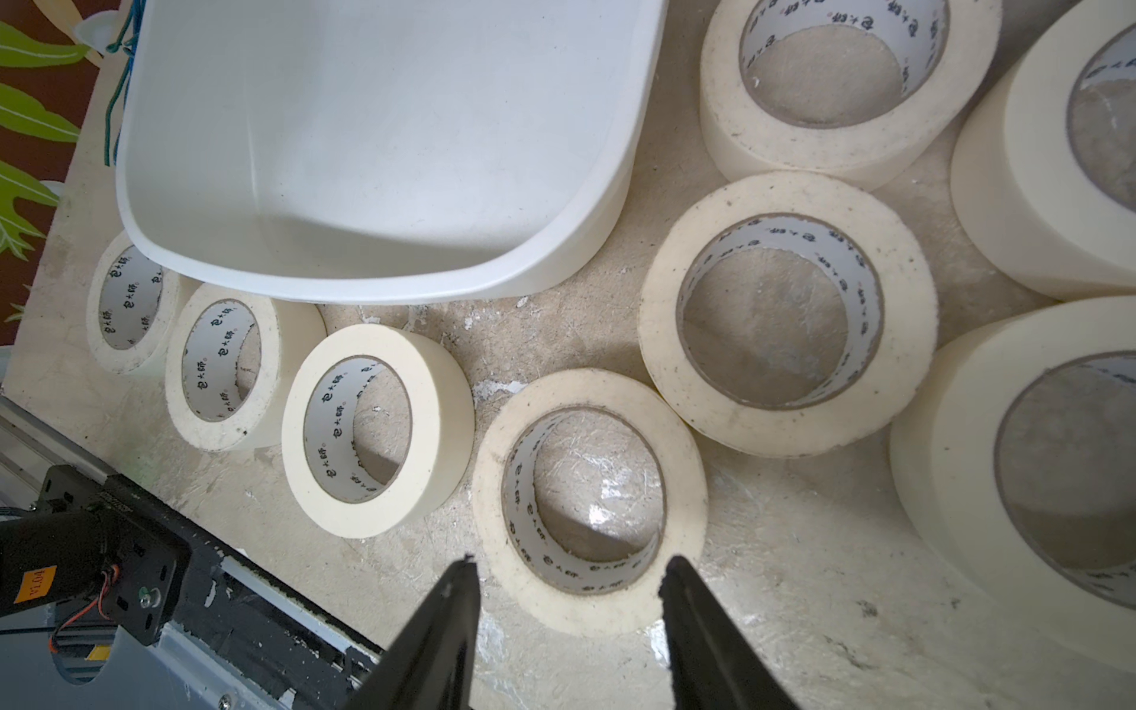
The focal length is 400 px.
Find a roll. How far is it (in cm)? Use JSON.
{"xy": [586, 597], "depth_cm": 18.3}
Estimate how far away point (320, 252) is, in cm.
30.1
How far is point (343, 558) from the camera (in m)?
0.270
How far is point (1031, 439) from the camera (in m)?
0.170
